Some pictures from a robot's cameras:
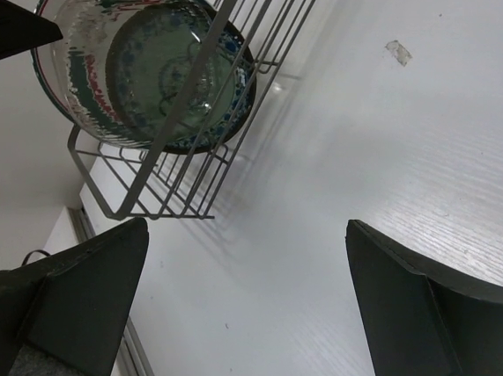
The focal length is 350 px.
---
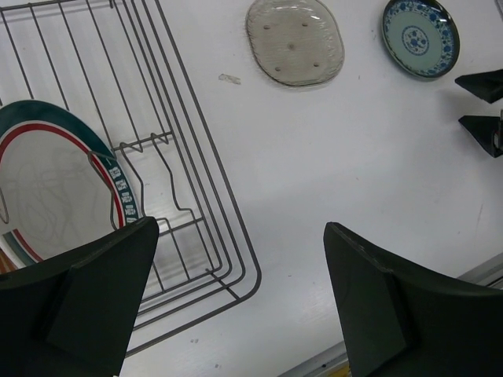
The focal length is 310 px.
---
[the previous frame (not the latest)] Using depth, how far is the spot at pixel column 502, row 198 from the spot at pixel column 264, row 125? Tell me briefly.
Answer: It's about 22.5 cm.
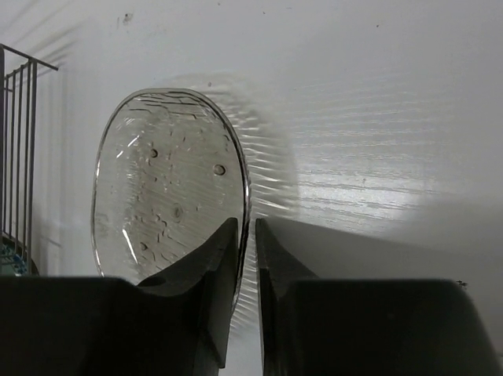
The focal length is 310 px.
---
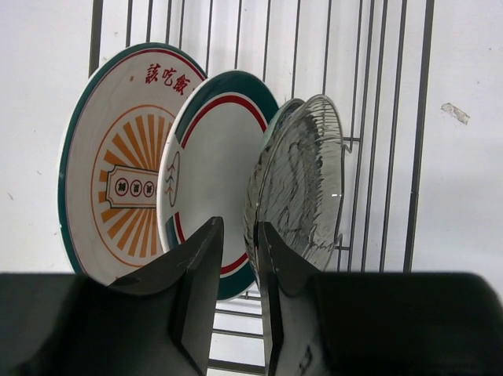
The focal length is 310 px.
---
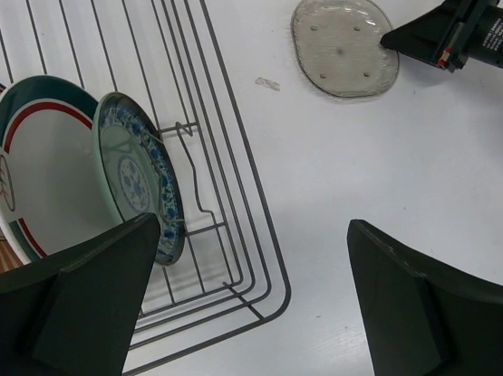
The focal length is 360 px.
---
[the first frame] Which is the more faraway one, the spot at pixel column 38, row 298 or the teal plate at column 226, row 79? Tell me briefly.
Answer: The teal plate at column 226, row 79 is more distant.
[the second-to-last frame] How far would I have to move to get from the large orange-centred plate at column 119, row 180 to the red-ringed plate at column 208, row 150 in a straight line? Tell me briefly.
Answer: Looks like 6.4 cm.
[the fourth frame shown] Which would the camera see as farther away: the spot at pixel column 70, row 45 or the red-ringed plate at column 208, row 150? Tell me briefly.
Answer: The spot at pixel column 70, row 45 is deeper.
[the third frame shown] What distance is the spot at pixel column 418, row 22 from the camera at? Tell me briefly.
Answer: The depth is 10.7 cm.
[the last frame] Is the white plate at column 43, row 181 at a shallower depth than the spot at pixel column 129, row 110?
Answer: yes
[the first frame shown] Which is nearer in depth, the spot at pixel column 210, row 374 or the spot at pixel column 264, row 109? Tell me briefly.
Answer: The spot at pixel column 210, row 374 is in front.
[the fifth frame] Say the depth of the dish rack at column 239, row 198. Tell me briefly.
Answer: The camera is 39.7 cm from the dish rack at column 239, row 198.
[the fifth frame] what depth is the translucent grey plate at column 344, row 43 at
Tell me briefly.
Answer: Close to 45.6 cm.
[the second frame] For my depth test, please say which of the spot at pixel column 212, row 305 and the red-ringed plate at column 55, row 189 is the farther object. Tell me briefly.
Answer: That's the spot at pixel column 212, row 305.
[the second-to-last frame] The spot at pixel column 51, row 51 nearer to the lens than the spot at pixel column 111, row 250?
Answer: no
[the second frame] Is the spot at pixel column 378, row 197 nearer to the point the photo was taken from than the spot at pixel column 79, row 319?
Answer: no
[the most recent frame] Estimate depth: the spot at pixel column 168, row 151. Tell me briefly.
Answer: Approximately 39.0 cm.
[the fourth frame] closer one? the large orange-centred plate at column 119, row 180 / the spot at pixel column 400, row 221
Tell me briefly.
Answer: Should be the large orange-centred plate at column 119, row 180.
